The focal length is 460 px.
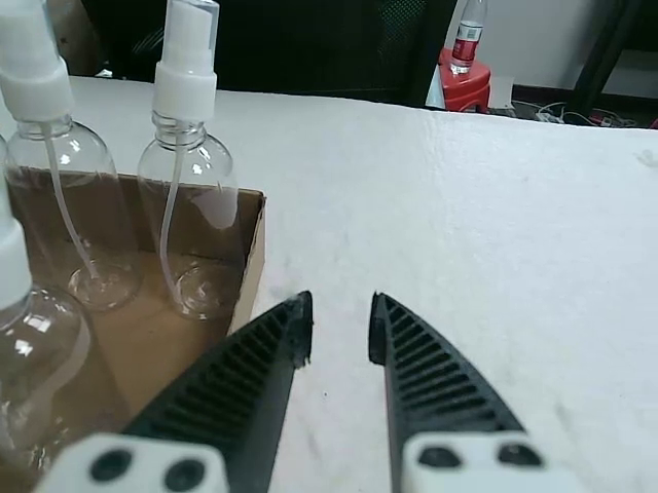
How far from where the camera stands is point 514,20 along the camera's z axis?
179.5 cm

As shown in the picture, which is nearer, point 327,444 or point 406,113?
point 327,444

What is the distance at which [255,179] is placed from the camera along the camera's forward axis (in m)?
0.423

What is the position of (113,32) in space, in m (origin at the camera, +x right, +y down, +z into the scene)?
(-0.300, -0.289, 0.625)

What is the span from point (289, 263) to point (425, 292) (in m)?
0.103

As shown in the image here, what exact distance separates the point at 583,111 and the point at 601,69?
17.7 centimetres

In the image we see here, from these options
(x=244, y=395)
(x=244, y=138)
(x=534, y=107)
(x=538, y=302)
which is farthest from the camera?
(x=534, y=107)

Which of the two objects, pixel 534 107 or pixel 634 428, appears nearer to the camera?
pixel 634 428

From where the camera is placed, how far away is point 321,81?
2.164 feet

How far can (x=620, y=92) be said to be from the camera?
191.6cm

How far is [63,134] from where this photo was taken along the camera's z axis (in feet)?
0.720

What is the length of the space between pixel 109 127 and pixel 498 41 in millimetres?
1776

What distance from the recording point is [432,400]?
87 millimetres

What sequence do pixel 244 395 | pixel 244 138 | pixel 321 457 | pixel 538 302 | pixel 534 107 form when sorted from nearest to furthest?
pixel 244 395 → pixel 321 457 → pixel 538 302 → pixel 244 138 → pixel 534 107

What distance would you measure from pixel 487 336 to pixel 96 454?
279 millimetres

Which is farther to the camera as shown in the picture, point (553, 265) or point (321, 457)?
point (553, 265)

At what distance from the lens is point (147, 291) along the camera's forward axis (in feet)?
1.040

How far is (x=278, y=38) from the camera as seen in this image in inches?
24.04

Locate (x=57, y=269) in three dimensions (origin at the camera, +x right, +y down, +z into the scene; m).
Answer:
(-0.167, 0.014, 0.277)

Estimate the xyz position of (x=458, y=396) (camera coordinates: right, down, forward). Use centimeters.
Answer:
(2.3, 2.8, 8.7)

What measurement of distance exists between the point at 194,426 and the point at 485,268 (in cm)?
31.1

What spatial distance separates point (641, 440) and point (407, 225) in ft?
0.706

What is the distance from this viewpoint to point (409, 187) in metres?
0.437
